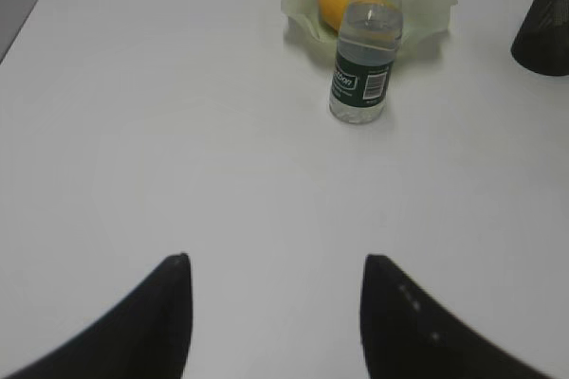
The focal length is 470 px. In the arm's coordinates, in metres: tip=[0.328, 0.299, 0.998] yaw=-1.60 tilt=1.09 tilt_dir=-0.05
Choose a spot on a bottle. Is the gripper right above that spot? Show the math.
Bottle: pixel (372, 26)
Going straight down, the gripper lands: below the image
Gap right in the image ≈ 0.094 m
Gap up in the image ≈ 0.316 m
Image right, in the arm's axes = (cos(yaw), sin(yaw)) = (cos(-1.60), sin(-1.60)) = (-0.029, -1.000)
Image up, in the arm's axes = (-sin(yaw), cos(yaw)) = (1.000, -0.029)
Move = gap right × image right + gap up × image up = 0.094 × (-0.029, -1.000) + 0.316 × (1.000, -0.029) = (0.313, -0.103) m
Target = tip + move = (0.328, 0.299) + (0.313, -0.103) = (0.641, 0.196) m
Length of the move = √(0.313² + (-0.103)²) = 0.330 m
Lined up (within 0.02 m)? 0.330 ≥ 0.02, so no
